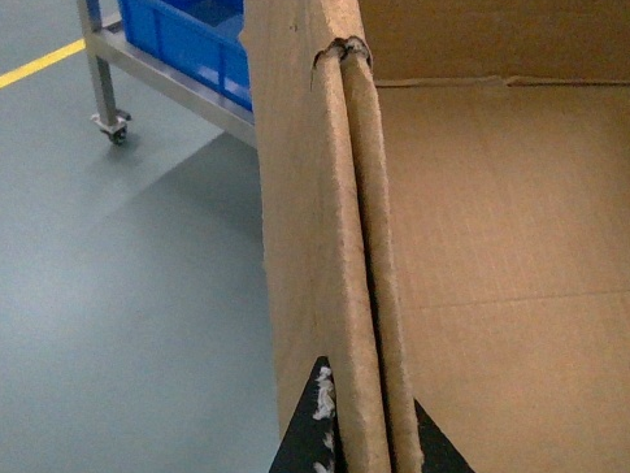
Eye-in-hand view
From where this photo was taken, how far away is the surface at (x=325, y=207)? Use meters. In camera coordinates, the surface at (x=325, y=207) has a depth of 0.085 m.
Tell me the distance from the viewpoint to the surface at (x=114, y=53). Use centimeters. From the lens, the surface at (x=114, y=53) is about 112.9 cm away.
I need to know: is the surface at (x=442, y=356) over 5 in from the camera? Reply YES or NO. YES.
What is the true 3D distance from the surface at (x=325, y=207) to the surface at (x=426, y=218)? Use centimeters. The actual distance between the surface at (x=325, y=207) and the surface at (x=426, y=218) is close to 22.5 cm.
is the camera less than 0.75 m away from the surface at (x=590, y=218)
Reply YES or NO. YES.
